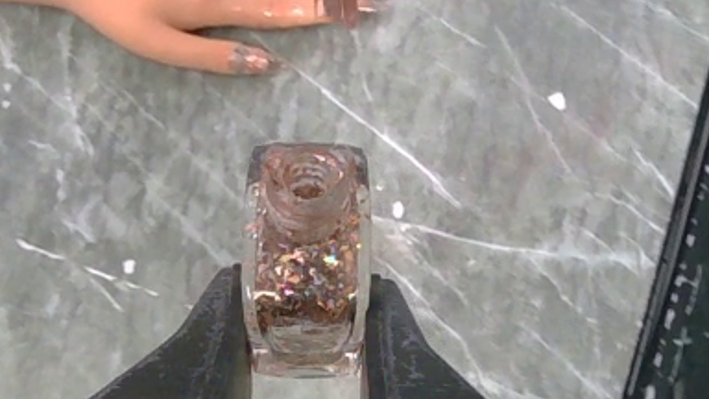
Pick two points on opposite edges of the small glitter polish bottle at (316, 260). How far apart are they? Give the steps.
Real size ≈ 1.9 cm
Edges: (246, 260), (368, 260)
Size in pixels = 368 − 246 = 122 px
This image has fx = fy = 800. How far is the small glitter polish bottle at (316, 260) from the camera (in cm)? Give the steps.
Depth = focal length × real size ÷ size in pixels = 800 × 1.9 ÷ 122 = 12.5 cm
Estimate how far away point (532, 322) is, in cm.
39.9
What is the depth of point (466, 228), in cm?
41.5
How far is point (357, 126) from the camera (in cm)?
43.4
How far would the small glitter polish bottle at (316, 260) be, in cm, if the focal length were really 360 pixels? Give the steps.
Depth = focal length × real size ÷ size in pixels = 360 × 1.9 ÷ 122 = 5.6 cm
